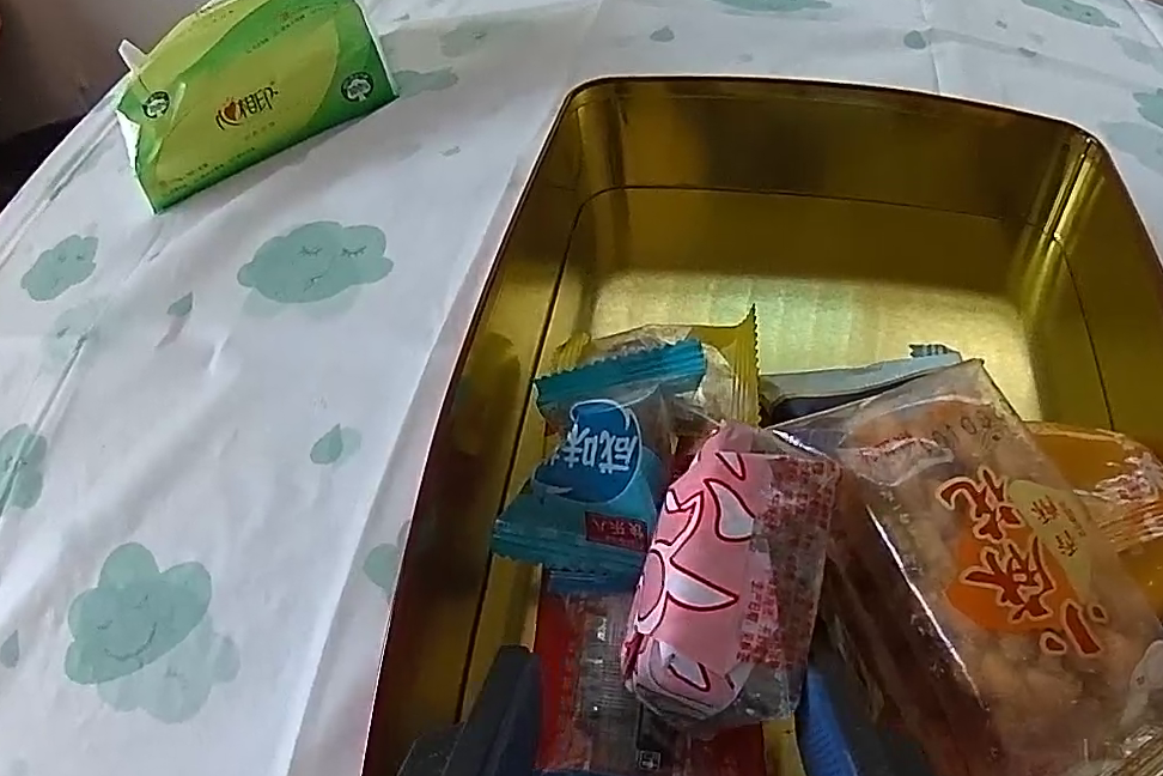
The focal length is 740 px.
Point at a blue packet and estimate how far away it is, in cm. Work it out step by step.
Position in the image: (584, 511)
Opposite edges: (554, 581), (629, 351)
Size in the image = √((629 − 554)² + (581 − 351)²) = 242 px
True size ≈ 5.6 cm
Depth = focal length × true size ÷ size in the image = 740 × 5.6 ÷ 242 = 17.1 cm
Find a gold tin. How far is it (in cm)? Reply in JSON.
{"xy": [876, 219], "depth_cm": 23.7}
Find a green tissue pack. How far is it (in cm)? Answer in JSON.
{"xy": [271, 62], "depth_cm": 25.6}
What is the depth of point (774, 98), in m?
0.21
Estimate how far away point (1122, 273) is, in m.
0.18
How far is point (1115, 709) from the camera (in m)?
0.11
